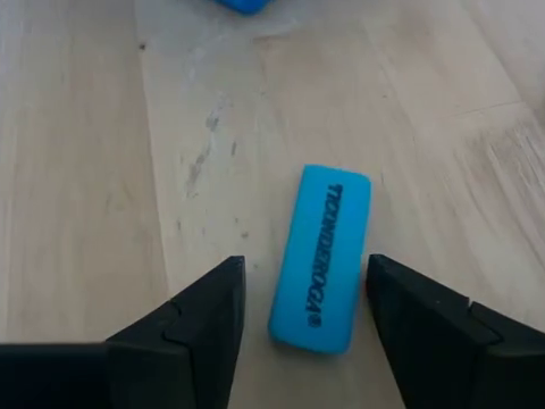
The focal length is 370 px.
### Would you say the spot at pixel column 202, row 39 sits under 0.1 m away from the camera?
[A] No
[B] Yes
A

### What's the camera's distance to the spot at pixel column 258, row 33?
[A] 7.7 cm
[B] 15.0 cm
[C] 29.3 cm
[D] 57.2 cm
B

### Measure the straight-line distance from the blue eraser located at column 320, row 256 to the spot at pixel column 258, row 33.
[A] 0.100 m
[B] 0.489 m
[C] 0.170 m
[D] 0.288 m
A

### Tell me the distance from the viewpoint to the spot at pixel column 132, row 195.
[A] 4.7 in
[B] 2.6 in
A

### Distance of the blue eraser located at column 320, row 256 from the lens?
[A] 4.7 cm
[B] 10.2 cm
B

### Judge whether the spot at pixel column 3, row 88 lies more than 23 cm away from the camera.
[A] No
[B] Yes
A

